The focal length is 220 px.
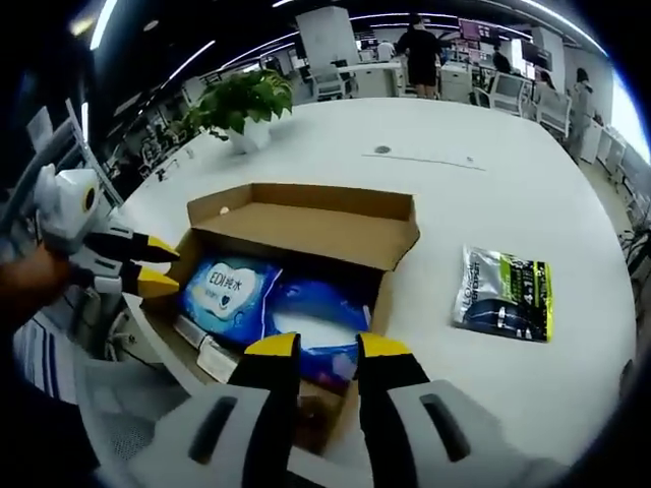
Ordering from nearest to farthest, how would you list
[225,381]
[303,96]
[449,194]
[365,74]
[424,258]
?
[225,381]
[424,258]
[449,194]
[365,74]
[303,96]

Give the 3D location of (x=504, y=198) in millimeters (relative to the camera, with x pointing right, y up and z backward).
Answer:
(328, 77, -289)

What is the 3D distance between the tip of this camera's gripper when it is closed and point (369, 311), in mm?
73

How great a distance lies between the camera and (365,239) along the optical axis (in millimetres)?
235

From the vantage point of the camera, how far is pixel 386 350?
8.4 cm

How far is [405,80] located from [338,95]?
1.084m

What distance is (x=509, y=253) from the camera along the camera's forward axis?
0.740ft

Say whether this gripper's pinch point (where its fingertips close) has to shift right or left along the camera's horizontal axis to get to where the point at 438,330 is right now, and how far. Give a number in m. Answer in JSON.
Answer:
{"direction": "right", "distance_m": 0.114}

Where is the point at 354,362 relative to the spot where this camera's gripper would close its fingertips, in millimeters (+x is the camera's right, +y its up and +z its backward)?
(12, -46, -28)

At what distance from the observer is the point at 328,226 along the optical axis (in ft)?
0.911

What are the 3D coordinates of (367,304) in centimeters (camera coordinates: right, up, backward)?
(4.0, -6.2, -19.9)

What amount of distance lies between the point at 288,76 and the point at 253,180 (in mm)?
5943

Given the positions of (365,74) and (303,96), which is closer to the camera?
(365,74)

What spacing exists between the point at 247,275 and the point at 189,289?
0.124 meters

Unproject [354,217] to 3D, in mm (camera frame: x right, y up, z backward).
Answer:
(41, 34, -312)

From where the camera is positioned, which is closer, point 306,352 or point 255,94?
point 306,352

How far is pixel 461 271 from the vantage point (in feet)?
0.772

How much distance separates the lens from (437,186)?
348 mm

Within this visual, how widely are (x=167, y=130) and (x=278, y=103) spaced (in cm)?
605.1

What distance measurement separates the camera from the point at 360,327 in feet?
0.603

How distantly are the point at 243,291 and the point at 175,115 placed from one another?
7.365 metres

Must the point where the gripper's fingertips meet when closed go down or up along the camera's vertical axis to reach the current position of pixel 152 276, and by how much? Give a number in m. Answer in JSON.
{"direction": "up", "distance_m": 0.020}

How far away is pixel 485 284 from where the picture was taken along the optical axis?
212 mm

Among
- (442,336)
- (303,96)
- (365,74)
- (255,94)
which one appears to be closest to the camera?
(442,336)

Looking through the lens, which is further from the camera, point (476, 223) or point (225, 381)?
point (476, 223)

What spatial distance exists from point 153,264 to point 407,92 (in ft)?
10.105

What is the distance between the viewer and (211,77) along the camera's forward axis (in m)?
4.536
